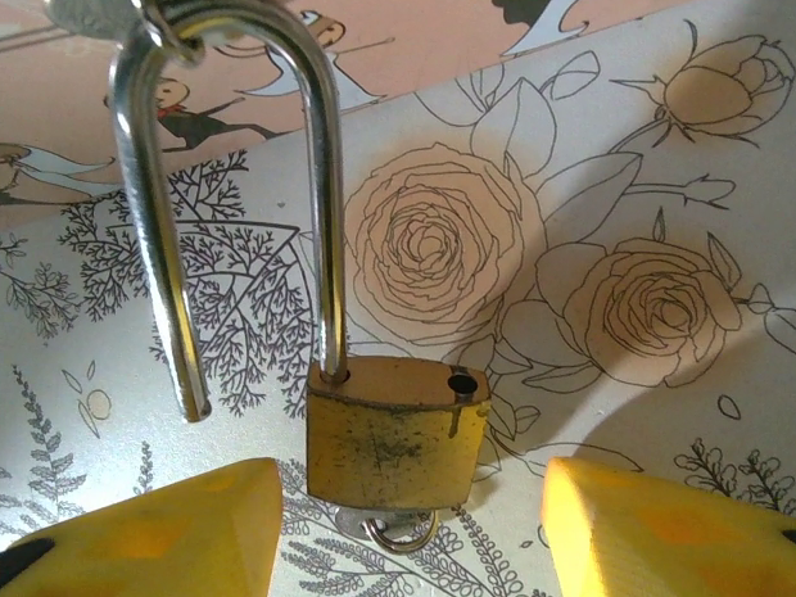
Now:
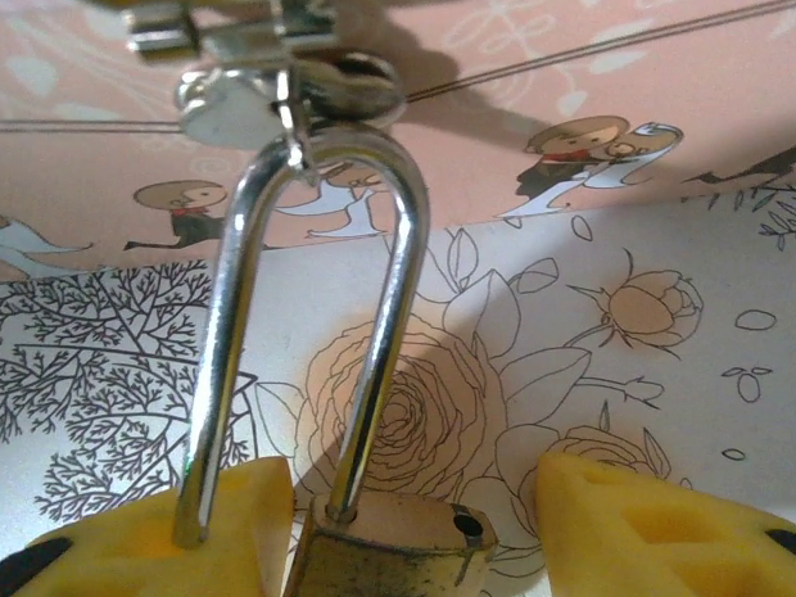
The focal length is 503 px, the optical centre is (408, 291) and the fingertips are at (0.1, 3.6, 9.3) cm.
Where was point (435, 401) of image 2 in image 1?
[470, 229]
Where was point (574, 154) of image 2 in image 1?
out of view
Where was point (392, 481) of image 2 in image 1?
[435, 311]
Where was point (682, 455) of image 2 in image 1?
[756, 258]
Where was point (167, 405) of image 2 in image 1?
[229, 263]
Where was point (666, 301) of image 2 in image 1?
[743, 76]
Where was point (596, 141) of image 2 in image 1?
out of view
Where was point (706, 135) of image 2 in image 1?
out of view
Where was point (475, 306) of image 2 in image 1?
[504, 122]
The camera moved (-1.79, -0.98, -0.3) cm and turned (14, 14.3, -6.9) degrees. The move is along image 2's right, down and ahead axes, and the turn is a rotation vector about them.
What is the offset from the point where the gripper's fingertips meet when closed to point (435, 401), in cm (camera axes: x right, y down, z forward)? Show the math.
Match in image 1: (470, 229)
Lens distortion: small
Without the rotation = (470, 229) rotated by (-14, -14.3, 6.9) degrees = (343, 353)
Disparity in x = 343 - 435 = -92 px
Pixels from centre = 343 - 408 = -65 px
Depth = (focal length * move right - pixels from centre * move ahead) / disparity = (503 * (-1.79) - (-65) * (-0.3)) / (-92) = (-900.37 - 19.5) / (-92) = -919.87 / (-92) = 10.0 cm
Right of the camera = (x - centre x) * depth / focal length = (435 - 408) * 10.0 / 503 = 0.5 cm
Down from the camera = (y - centre y) * depth / focal length = (401 - 291) * 10.0 / 503 = 2.2 cm
Offset = (right, down, depth) - fingertips = (0.5, 2.2, 10.0) - (0.1, 3.6, 9.3) = (0.4, -1.4, 0.7) cm
Between the fingers? maybe
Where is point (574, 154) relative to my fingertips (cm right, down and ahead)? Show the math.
Match in image 1: out of view, so can't triangulate
Depth by eye ≈ 8.5 cm
Right of the camera = (x - centre x) * depth / focal length = (574 - 408) * 8.5 / 503 = 2.8 cm
Down from the camera = (y - centre y) * depth / focal length = (154 - 291) * 8.5 / 503 = -2.3 cm
Offset = (right, down, depth) - fingertips = (2.8, -2.3, 8.5) - (0.1, 3.6, 9.3) = (2.7, -5.9, -0.8) cm
Between the fingers? no
